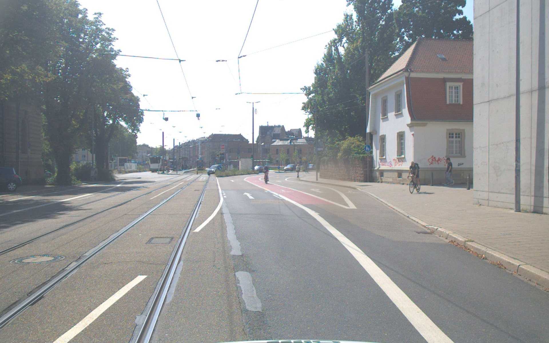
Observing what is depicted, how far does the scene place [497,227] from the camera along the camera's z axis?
1159 centimetres

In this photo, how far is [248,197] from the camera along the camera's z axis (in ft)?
70.5

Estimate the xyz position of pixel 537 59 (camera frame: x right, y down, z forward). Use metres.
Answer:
(8.34, -3.36, 14.87)

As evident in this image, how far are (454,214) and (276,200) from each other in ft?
25.2

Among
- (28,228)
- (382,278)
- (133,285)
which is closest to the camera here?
(133,285)

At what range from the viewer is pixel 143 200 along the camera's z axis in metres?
19.1

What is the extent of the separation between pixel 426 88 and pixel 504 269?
28126mm

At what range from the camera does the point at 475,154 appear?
18.4 meters

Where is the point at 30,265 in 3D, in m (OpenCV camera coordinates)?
(-3.70, 1.38, 6.89)

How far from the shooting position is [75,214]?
46.2 feet

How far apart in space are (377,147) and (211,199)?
23.9 meters

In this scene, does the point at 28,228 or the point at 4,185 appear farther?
the point at 4,185

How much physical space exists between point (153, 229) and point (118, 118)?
146 feet

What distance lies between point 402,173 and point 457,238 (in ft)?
81.9

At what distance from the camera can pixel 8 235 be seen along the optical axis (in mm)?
9942

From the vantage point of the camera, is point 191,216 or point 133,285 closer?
point 133,285

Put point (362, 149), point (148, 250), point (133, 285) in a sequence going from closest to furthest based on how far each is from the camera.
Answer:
point (133, 285)
point (148, 250)
point (362, 149)

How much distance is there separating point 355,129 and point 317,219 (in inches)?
1478

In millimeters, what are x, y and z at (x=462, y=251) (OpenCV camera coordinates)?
(3644, 1564, 9167)

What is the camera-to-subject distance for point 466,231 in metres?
11.2

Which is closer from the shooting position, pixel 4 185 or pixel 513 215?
pixel 513 215

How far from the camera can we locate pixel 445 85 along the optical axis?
3386 cm

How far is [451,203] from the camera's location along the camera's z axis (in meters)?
18.0
